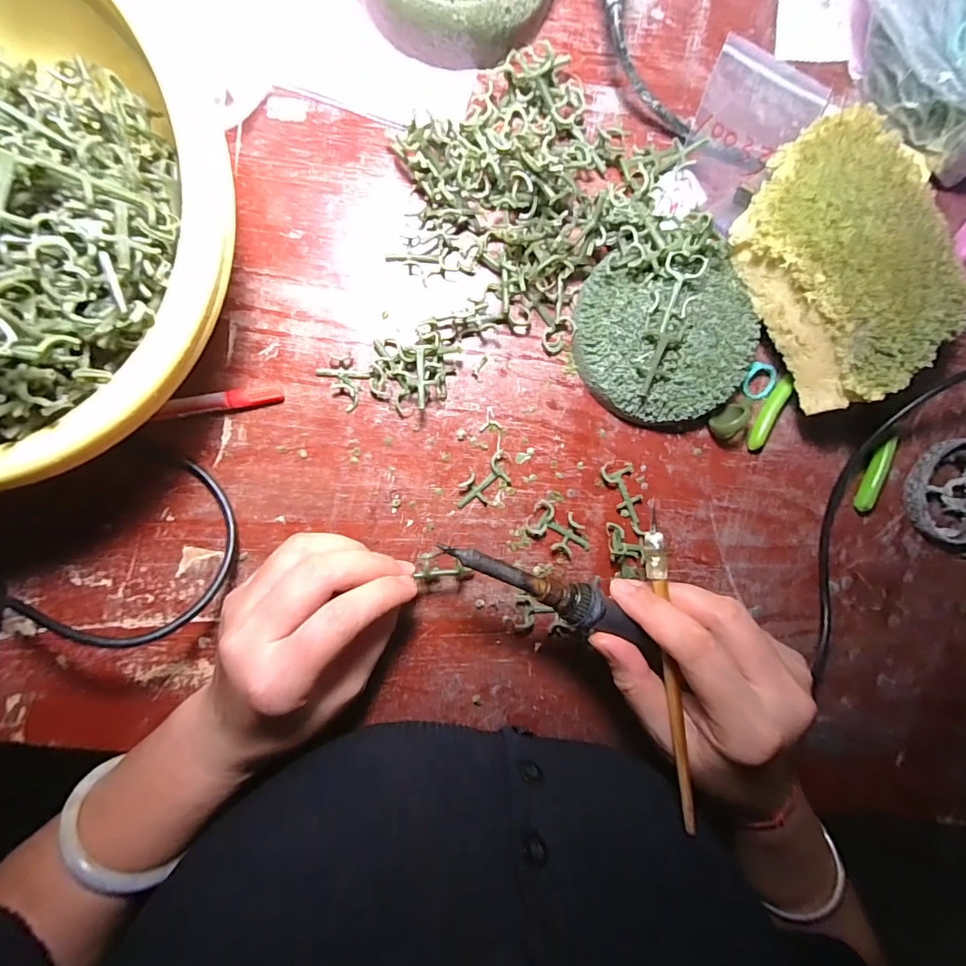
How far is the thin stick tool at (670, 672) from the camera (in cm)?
23.7
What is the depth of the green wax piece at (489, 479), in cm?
28.6
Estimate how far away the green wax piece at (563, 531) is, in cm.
29.3
